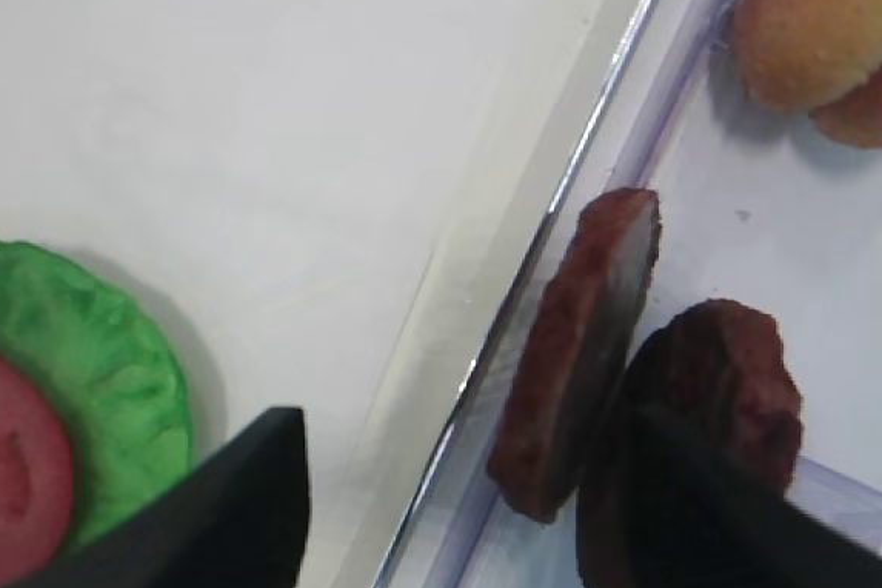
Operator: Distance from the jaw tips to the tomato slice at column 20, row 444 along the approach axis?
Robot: 6.9 centimetres
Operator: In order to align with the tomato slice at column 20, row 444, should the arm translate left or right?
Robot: left
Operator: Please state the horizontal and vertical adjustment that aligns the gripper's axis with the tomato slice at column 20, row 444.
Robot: left by 11.8 centimetres, then down by 4.1 centimetres
